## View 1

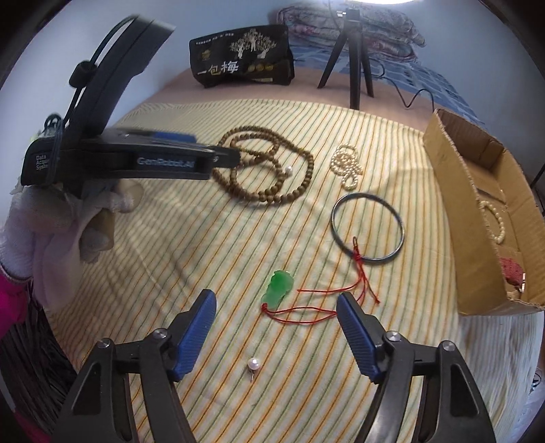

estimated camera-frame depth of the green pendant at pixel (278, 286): 148 mm
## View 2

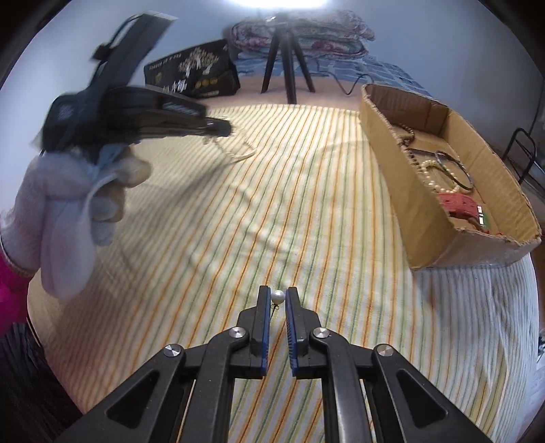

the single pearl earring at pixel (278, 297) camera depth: 118 mm
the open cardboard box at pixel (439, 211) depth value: 92 mm
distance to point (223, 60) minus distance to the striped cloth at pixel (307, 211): 145 mm
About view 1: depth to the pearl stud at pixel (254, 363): 121 mm
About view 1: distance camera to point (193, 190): 205 mm
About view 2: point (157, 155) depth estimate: 257 mm
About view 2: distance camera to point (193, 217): 182 mm
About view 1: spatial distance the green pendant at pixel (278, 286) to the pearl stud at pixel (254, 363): 58 mm
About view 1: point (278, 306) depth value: 143 mm
